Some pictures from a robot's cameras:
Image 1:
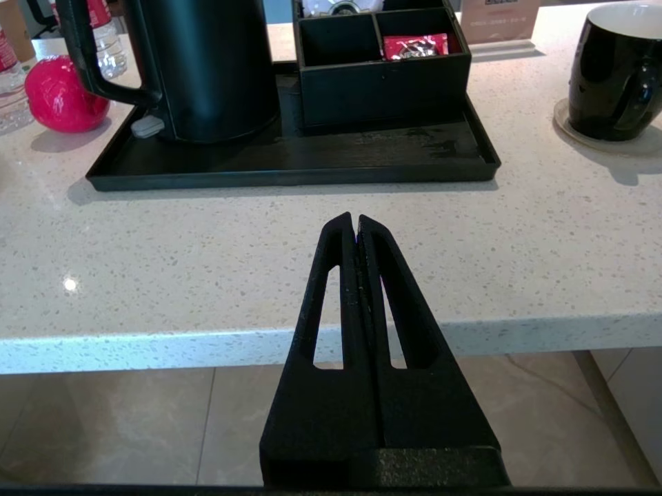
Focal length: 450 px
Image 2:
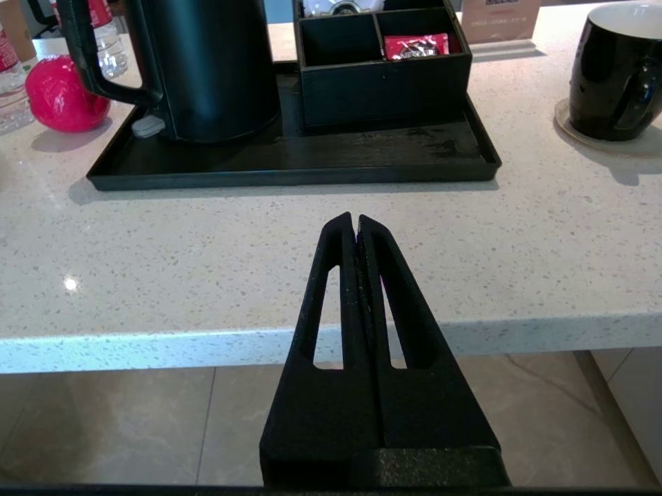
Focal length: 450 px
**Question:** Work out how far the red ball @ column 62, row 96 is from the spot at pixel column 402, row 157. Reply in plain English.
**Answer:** I get 0.34 m.

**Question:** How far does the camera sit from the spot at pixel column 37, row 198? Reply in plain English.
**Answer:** Approximately 0.39 m.

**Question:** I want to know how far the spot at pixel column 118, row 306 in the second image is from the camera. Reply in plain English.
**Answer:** Maybe 0.30 m.

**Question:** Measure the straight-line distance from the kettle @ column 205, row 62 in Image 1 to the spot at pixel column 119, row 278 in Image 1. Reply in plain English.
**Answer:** Just about 0.21 m.

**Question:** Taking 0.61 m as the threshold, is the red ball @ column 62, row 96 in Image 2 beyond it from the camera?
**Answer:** nope

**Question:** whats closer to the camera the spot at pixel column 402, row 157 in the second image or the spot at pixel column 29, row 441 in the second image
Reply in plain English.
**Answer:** Looks like the spot at pixel column 402, row 157 in the second image.

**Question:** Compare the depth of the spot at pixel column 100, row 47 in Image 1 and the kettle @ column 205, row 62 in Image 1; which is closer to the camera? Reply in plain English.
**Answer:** The kettle @ column 205, row 62 in Image 1 is closer.

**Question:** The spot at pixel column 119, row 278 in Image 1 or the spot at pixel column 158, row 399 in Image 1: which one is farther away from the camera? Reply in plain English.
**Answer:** The spot at pixel column 158, row 399 in Image 1 is the more distant one.

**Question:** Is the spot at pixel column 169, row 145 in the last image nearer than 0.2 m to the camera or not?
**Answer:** nope

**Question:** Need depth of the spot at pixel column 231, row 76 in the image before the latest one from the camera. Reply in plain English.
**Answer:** Somewhere near 0.41 m.

